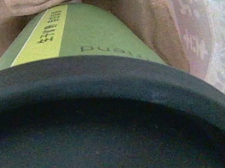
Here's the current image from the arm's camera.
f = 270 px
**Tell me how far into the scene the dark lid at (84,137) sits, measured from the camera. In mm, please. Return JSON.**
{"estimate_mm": 54}

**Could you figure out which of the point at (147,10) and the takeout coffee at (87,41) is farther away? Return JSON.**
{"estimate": "point at (147,10)"}

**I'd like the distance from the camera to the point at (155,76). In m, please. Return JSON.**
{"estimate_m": 0.058}

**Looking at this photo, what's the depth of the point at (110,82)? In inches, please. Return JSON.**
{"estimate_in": 2.2}

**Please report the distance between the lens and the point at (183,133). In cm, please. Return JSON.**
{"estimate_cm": 6.4}

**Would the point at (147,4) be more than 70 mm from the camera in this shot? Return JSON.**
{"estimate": true}

